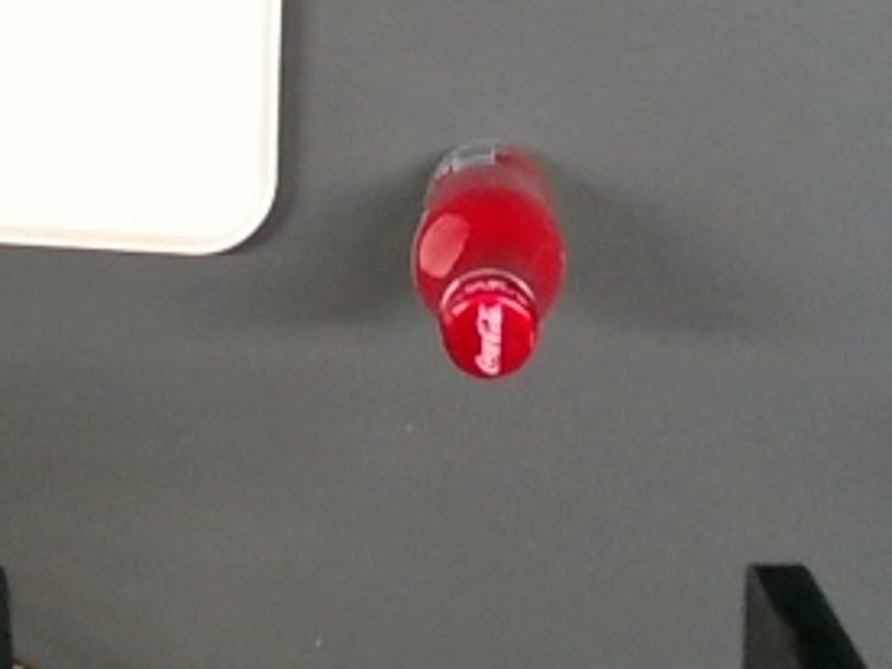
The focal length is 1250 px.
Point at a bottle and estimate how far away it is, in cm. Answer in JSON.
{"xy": [486, 250], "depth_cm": 38.4}
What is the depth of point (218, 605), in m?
0.57
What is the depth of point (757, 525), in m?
0.56
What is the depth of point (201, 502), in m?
0.56
